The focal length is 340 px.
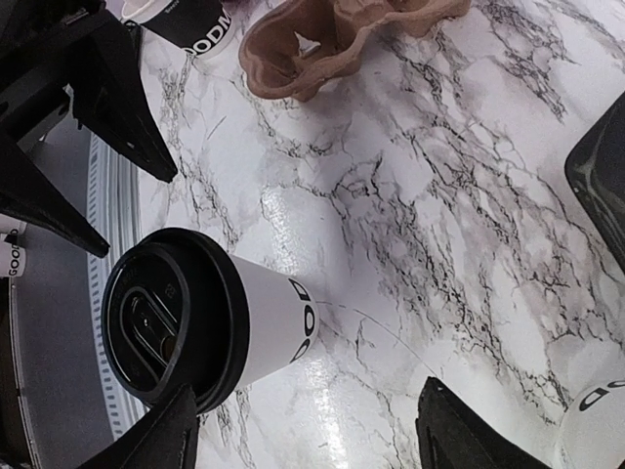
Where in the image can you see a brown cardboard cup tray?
(332, 34)

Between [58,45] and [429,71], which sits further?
[429,71]

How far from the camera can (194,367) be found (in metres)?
0.118

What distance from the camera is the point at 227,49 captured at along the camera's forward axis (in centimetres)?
33.3

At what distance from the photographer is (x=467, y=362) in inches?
6.97

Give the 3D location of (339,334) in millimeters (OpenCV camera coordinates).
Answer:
(23, 68, 217)

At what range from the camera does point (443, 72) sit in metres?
0.217

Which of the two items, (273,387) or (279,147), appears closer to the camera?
(273,387)

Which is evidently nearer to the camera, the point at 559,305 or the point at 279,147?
the point at 559,305

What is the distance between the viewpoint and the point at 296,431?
8.46 inches

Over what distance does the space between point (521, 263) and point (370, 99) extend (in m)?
0.159

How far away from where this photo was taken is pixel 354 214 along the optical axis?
0.229m

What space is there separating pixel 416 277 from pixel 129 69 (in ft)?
0.641

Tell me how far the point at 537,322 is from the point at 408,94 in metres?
0.180

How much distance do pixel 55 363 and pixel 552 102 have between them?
26.25 inches

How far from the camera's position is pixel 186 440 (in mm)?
82

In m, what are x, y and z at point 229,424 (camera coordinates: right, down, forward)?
(-0.061, 0.156, 0.240)

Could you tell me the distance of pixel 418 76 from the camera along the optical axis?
0.741 ft
